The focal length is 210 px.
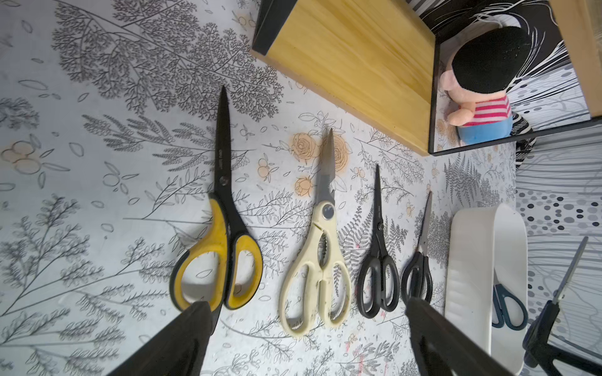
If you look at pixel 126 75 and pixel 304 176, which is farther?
pixel 304 176

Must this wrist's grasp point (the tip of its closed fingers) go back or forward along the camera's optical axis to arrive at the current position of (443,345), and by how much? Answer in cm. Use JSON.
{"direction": "back", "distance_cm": 2.6}

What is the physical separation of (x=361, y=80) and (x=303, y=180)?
0.452 feet

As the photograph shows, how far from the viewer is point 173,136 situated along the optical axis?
0.16 meters

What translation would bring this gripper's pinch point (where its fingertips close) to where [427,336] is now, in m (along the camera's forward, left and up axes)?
(-0.017, -0.045, -0.001)

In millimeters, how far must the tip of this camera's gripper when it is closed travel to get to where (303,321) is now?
130

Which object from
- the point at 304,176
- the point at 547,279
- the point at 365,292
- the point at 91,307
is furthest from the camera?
the point at 547,279

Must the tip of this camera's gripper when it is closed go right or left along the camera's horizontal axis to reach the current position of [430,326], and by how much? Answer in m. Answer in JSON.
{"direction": "right", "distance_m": 0.045}

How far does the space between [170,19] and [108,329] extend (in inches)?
8.12

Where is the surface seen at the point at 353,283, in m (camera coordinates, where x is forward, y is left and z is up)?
(0.248, -0.058, -0.104)

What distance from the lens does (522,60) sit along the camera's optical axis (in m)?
0.33

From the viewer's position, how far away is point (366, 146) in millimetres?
271

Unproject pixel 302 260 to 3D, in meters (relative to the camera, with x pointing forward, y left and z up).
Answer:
(0.200, 0.002, -0.064)

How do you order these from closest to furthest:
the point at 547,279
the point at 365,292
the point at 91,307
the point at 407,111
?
1. the point at 91,307
2. the point at 365,292
3. the point at 407,111
4. the point at 547,279

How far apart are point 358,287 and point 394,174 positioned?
0.495 feet

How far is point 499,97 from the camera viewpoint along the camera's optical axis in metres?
0.35

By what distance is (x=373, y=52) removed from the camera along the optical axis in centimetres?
26.9

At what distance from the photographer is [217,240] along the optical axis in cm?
16.0

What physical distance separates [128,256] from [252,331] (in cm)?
11.1

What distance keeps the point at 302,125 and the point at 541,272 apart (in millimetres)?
771

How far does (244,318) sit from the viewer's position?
0.18m

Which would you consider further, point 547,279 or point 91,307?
point 547,279

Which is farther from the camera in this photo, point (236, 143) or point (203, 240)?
point (236, 143)

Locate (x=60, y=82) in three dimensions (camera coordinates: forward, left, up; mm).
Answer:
(128, 147, 60)

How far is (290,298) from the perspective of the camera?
20.4 centimetres

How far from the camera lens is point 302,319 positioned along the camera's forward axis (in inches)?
8.12

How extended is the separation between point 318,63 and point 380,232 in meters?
0.20
